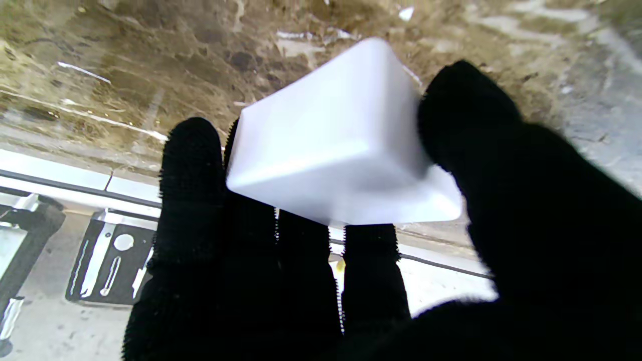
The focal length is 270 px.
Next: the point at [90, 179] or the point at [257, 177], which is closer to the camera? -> The point at [257, 177]
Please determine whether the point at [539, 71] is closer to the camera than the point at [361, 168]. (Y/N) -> N
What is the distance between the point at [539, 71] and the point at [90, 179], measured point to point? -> About 44.4 cm
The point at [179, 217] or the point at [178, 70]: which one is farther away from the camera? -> The point at [178, 70]
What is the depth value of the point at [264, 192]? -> About 10.0 cm
